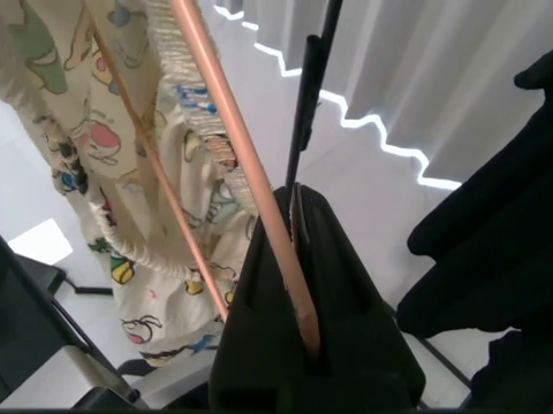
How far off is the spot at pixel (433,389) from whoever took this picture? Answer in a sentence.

The distance between the lens and the spot at pixel (433,389) is 106.9 cm.

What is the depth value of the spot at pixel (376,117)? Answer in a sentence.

The distance from the camera to the spot at pixel (376,117) is 150.4 cm.

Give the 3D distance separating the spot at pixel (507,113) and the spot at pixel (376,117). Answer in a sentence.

The spot at pixel (507,113) and the spot at pixel (376,117) sit about 50.3 cm from each other.

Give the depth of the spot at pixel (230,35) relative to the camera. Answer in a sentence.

The photo places the spot at pixel (230,35) at a depth of 173.3 cm.

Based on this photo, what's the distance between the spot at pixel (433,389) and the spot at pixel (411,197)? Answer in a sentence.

The 3D distance between the spot at pixel (433,389) and the spot at pixel (411,197) comes to 62.9 cm.

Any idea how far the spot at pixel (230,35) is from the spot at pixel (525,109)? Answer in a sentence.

Between the spot at pixel (230,35) and the spot at pixel (525,109), the distance is 125.3 cm.

